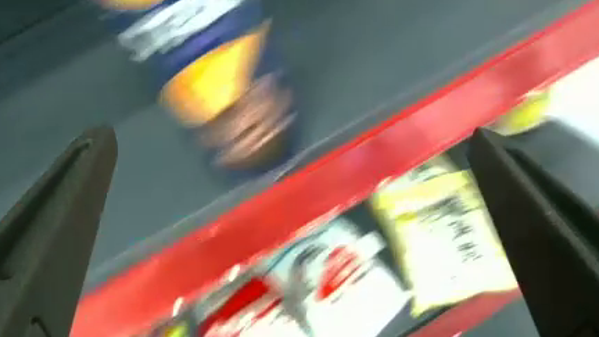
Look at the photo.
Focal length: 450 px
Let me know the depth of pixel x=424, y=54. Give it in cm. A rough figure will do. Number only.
33
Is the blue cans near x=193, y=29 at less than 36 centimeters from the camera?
yes
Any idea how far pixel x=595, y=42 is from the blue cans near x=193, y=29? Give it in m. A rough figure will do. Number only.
0.29
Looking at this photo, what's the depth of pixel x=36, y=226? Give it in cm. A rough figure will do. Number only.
8
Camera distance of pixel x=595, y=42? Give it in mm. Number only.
336
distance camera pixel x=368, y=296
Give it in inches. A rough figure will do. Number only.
25
